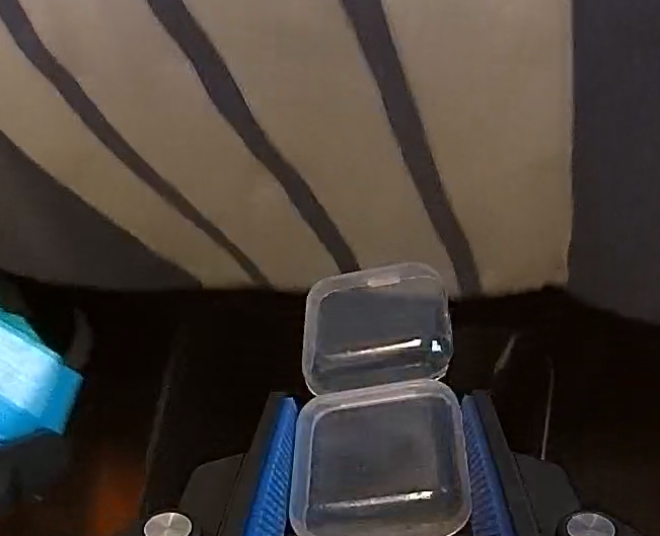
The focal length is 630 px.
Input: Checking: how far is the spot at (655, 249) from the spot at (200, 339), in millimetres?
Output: 233 mm
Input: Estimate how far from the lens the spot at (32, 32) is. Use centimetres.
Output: 15.9 cm
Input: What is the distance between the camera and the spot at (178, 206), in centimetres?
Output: 24.3 cm
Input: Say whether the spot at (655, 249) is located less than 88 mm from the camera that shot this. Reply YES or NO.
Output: NO
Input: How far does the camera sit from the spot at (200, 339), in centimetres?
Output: 33.2 cm
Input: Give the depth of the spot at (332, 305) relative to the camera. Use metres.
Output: 0.149 m
